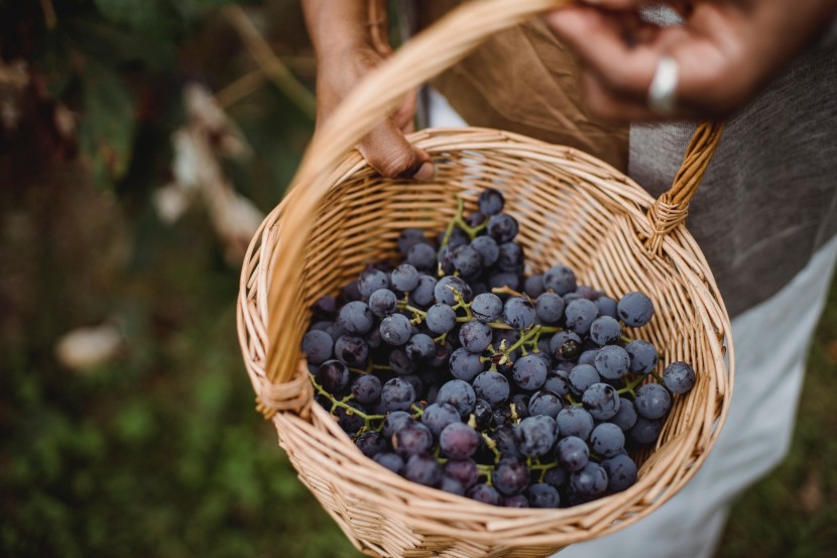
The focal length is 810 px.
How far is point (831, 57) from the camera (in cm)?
42.5
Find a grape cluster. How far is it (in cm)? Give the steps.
Position in the image: (489, 367)
Opposite edges: (314, 313), (662, 422)
Size in pixels = sqrt((662 - 314)^2 + (422 - 313)^2) = 365 px
Real size ≈ 19.3 cm
Distance = focal length * real size / size in pixels = 810 * 19.3 / 365 = 42.8 cm
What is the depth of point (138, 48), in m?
0.564
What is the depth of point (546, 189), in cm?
50.5
